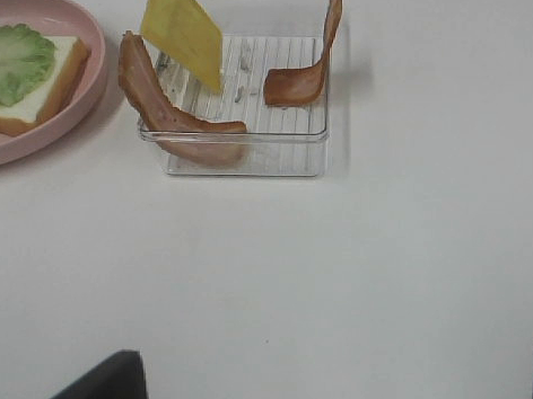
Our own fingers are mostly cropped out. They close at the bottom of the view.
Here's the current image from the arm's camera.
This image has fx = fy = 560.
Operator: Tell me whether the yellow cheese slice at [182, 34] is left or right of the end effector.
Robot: left
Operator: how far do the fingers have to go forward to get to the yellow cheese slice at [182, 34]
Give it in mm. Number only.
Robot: 382
